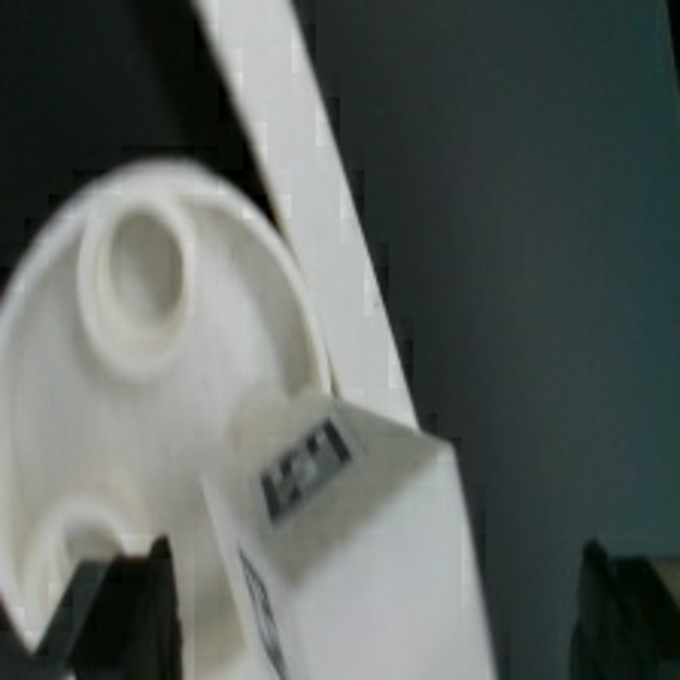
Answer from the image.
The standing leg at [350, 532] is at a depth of 9.5 centimeters.
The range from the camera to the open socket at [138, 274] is 15.6 centimeters.
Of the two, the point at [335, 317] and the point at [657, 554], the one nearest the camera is the point at [335, 317].
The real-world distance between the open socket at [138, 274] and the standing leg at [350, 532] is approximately 9.7 centimeters.
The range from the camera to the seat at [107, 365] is 15.5 centimeters.
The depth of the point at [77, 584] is 7.4 centimeters.
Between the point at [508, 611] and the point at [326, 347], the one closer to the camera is the point at [326, 347].
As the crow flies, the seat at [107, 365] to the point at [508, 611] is 19.0 centimeters.
